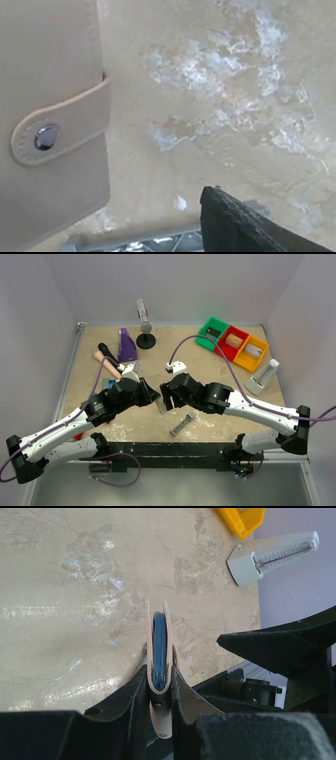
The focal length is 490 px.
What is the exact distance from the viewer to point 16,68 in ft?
0.465

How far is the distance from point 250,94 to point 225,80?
20mm

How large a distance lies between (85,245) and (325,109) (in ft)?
0.630

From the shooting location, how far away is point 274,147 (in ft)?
1.145

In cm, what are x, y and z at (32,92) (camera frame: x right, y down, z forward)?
(-4.2, -1.1, 14.9)

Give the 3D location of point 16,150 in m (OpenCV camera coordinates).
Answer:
(-0.048, 0.008, 0.151)

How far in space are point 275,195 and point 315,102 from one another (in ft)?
0.225

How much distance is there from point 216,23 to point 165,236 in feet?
0.491

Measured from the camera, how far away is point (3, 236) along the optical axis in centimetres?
16.4

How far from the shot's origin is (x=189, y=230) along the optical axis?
33.1cm

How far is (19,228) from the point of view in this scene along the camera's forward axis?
168 millimetres

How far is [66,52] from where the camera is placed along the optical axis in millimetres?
151

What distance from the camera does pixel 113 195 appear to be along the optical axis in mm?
351

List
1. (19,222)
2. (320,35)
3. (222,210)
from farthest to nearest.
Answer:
(320,35)
(19,222)
(222,210)

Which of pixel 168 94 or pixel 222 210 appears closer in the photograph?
pixel 222 210

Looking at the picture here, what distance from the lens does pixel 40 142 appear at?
155 millimetres

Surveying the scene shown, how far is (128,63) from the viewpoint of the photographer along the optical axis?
0.347m

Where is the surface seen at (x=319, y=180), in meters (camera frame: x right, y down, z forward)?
(0.102, 0.038, 0.350)

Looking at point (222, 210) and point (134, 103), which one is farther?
point (134, 103)

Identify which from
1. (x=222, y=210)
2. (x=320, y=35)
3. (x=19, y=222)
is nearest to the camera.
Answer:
(x=222, y=210)

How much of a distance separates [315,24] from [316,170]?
3.88 inches

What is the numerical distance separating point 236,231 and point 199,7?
0.825 ft
